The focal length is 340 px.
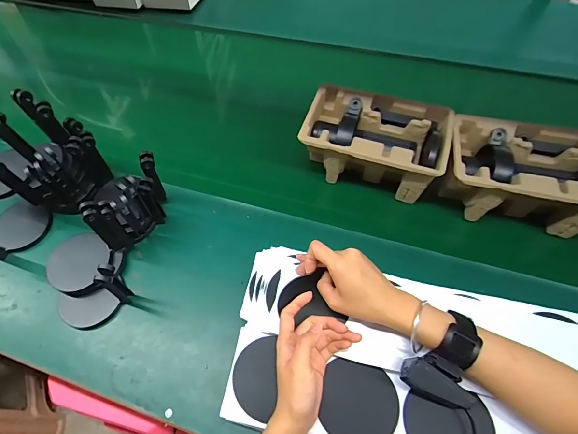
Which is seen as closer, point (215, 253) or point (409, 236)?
point (215, 253)

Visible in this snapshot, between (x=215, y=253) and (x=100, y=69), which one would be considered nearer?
(x=215, y=253)

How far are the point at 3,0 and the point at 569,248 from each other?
1586 mm

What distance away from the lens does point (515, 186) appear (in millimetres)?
501

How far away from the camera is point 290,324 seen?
0.412 meters

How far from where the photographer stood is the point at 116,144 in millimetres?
1621

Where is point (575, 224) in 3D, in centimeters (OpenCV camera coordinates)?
(41.5, 1.2, 54.8)

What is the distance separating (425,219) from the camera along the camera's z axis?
0.635m

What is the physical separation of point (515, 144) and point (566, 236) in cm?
16.8

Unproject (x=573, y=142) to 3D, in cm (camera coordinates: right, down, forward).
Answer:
(41.4, -11.0, 55.0)

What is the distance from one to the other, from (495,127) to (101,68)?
3.855 feet

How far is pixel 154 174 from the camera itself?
0.533 metres

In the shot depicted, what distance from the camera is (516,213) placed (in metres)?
0.596

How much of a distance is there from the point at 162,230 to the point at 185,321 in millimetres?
166

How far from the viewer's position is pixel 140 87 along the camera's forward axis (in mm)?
1226

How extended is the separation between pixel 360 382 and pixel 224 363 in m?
0.182

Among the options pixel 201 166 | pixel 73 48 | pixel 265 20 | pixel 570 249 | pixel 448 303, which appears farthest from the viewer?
pixel 265 20

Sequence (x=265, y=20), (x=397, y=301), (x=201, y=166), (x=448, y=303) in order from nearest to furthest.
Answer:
(x=397, y=301)
(x=448, y=303)
(x=201, y=166)
(x=265, y=20)

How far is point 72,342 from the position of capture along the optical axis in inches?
19.22

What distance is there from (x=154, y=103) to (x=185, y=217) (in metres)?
0.908

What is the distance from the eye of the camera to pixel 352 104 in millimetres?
602

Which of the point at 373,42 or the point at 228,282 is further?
the point at 373,42

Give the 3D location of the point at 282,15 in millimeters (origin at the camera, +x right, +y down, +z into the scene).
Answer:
(-38, -980, 1680)
